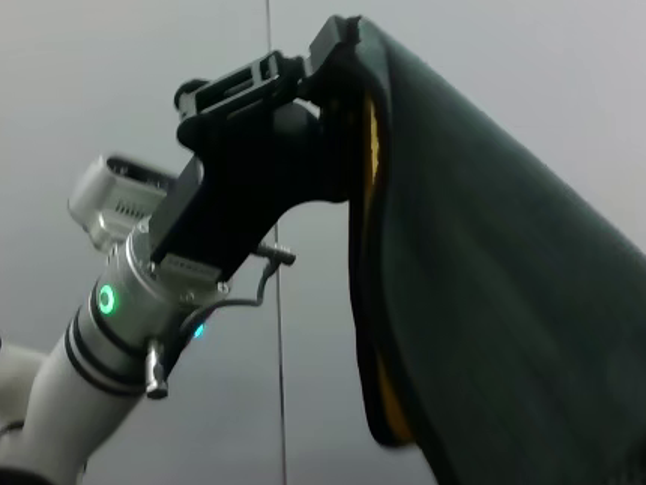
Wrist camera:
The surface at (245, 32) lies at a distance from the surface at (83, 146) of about 17 cm.
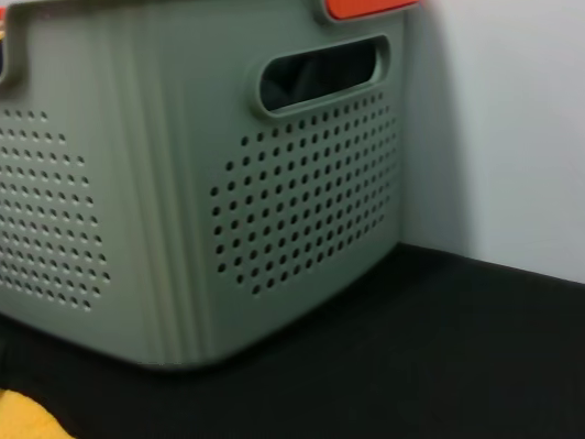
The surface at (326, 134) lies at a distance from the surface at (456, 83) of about 13 cm.
